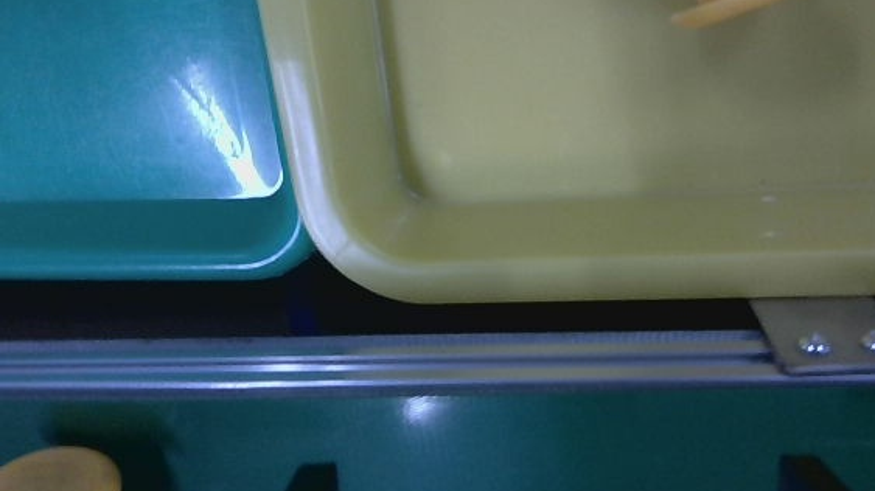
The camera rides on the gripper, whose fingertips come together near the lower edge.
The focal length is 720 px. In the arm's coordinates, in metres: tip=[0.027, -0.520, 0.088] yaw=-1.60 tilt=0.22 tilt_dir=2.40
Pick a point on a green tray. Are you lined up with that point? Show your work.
Green tray: pixel (143, 157)
Where the gripper would land: (560, 418)
Offset right in the image ≈ -0.148 m
Offset up in the image ≈ 0.054 m
Image right, in the arm's axes = (cos(yaw), sin(yaw)) = (cos(-1.60), sin(-1.60)) = (-0.029, -1.000)
Image up, in the arm's axes = (-sin(yaw), cos(yaw)) = (1.000, -0.029)
Move = offset right · image right + offset up · image up = -0.148 · (-0.029, -1.000) + 0.054 · (1.000, -0.029) = (0.058, 0.146) m
Target = tip + move = (0.027, -0.520) + (0.058, 0.146) = (0.085, -0.374) m
Length of the move = √(0.058² + 0.146²) = 0.157 m
Lined up (within 0.02 m)? 0.157 ≥ 0.02, so no
